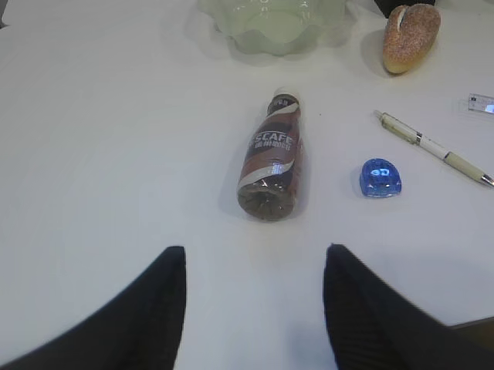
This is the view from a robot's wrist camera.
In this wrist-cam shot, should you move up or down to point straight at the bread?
up

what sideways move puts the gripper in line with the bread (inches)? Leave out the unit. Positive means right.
7.5

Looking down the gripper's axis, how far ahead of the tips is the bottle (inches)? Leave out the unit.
8.1

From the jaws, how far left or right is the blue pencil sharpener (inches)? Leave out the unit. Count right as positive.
5.0

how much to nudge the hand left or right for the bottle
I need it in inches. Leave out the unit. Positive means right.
0.6

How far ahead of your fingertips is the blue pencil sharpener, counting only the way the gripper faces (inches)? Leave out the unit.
9.8

